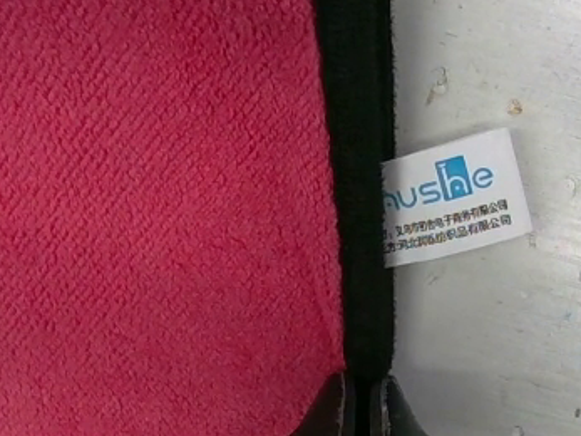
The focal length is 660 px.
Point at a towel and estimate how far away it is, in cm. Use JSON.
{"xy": [109, 113], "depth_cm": 12.4}
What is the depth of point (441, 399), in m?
0.151
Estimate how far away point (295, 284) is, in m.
0.137
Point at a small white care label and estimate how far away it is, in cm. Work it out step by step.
Position in the image: (454, 193)
Endpoints: (386, 215), (520, 180)
Span in the image = √((520 - 386)² + (215 - 180)²) = 138 px
True span ≈ 2.7 cm
Depth = focal length · true span / span in the image = 660 · 2.7 / 138 = 12.9 cm
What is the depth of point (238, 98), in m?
0.122
